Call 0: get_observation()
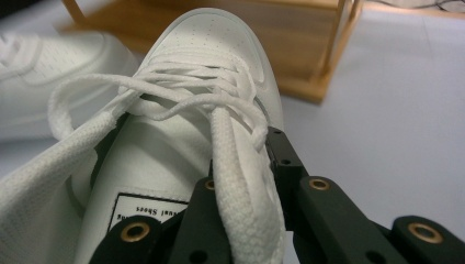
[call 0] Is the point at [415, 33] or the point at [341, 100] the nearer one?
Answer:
point at [341, 100]
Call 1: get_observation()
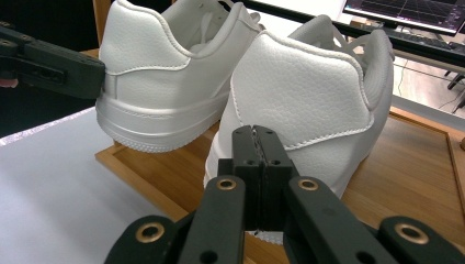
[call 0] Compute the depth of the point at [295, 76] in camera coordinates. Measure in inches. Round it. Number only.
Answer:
11
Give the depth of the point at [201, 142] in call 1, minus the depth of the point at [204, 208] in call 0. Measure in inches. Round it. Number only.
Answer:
17
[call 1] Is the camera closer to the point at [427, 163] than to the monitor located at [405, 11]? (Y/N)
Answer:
Y.
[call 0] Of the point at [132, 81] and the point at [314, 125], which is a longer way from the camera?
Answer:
point at [314, 125]
